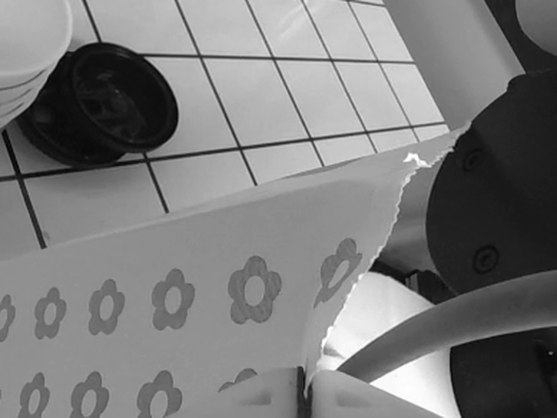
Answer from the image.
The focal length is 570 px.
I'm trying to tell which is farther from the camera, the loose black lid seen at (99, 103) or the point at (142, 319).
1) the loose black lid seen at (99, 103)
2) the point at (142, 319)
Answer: 1
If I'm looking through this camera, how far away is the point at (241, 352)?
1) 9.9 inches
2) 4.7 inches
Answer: 2
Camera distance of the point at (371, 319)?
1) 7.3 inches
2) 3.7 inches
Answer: 1
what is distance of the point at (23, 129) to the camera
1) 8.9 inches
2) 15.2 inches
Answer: 2
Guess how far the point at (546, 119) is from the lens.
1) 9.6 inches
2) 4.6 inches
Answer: 2
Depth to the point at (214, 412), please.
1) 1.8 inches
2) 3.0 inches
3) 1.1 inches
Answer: 2
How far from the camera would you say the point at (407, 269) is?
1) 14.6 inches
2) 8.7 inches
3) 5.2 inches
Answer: 2
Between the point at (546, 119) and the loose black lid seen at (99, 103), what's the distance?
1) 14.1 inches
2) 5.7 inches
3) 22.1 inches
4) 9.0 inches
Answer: 1
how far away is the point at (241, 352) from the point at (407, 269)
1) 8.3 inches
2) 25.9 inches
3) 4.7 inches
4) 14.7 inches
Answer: 3
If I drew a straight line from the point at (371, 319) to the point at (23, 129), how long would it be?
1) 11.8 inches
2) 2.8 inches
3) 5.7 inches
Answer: 1
